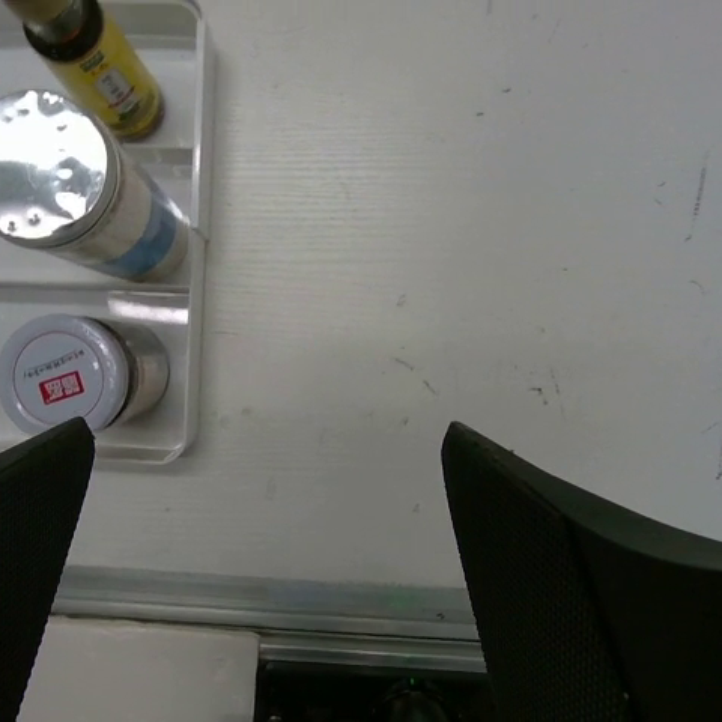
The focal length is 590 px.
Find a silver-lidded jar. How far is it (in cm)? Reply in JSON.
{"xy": [51, 181], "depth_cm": 21.9}
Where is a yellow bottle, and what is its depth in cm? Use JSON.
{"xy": [81, 44], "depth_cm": 26.0}
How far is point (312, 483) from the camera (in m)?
0.375
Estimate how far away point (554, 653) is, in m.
0.087
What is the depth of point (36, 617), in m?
0.118
